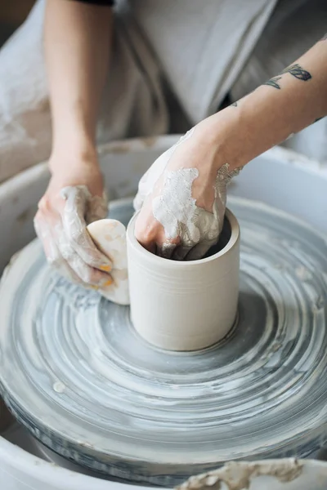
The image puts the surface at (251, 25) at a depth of 95.4 cm.
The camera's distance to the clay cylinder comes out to 72.6 cm.
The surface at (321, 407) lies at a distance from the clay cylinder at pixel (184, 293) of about 15.9 cm.
